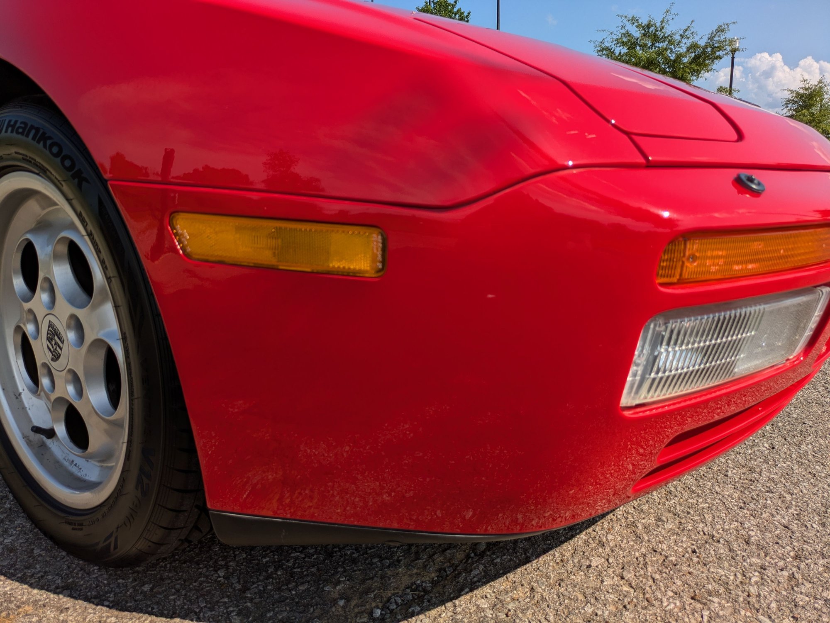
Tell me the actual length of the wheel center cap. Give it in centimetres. 7 centimetres
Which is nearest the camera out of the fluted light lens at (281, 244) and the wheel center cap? the fluted light lens
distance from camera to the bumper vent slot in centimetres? 105 centimetres
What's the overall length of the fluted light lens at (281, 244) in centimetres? 20 centimetres
